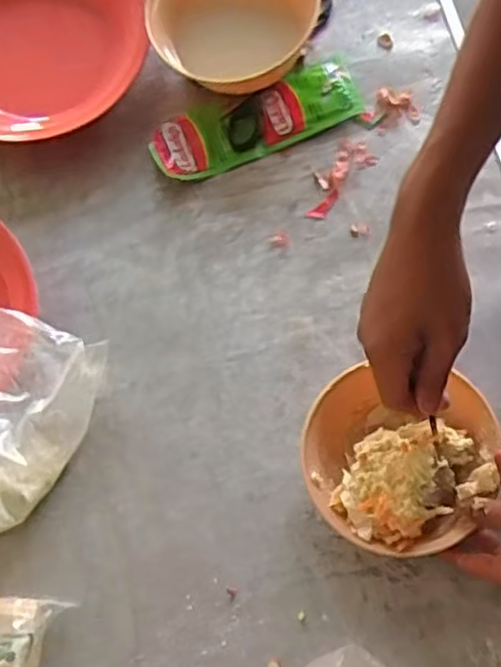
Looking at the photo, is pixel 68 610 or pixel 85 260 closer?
pixel 68 610

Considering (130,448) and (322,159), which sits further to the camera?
(322,159)

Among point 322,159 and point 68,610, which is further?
point 322,159

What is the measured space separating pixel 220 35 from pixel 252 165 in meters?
0.118

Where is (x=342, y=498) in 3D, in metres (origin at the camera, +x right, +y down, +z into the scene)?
(0.068, 0.121, 0.477)

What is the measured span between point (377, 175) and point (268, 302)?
0.150 metres

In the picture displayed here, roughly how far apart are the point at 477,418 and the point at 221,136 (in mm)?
335

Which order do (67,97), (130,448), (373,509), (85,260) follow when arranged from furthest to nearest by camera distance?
(67,97) → (85,260) → (130,448) → (373,509)

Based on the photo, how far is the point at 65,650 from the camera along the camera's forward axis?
0.503 metres

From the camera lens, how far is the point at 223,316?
0.585 metres

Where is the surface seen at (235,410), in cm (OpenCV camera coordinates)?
(-0.9, 6.5, 55.7)

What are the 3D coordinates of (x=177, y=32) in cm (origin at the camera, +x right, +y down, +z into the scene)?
(-5.6, -25.2, 62.9)

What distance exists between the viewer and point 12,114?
2.113 feet

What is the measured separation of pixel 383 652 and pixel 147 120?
48.8 centimetres

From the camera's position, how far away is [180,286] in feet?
1.968

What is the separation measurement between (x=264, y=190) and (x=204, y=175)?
53mm

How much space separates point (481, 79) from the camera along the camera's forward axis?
1.246 ft

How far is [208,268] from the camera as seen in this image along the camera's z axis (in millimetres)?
597

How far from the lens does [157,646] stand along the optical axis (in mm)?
497

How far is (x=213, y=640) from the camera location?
49.2cm

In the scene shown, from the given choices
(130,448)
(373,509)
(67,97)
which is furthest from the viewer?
(67,97)

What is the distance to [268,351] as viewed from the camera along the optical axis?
0.572 meters
